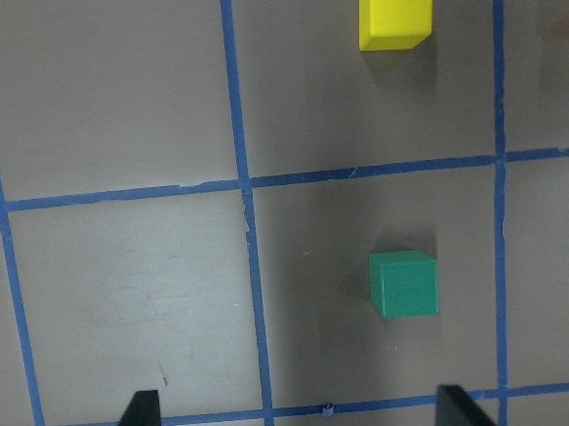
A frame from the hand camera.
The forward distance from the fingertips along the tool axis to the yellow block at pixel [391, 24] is 9.0 inches.
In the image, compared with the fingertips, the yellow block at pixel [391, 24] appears higher.
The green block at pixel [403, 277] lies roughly 10.3 inches from the fingertips.
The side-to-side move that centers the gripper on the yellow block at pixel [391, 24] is 3.6 inches to the right.
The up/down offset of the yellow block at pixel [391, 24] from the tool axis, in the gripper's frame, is 8.0 inches up.
